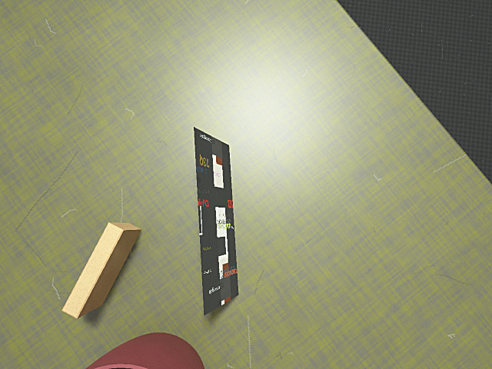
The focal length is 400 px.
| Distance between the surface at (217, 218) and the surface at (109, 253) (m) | 0.068 |
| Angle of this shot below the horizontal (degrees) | 84 |
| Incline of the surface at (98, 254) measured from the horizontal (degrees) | 0 |
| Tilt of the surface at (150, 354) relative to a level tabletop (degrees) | 89 |
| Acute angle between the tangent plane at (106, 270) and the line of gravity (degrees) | 1 |
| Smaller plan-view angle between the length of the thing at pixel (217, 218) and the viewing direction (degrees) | 3 |
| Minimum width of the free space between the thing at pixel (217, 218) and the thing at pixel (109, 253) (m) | 0.048 |
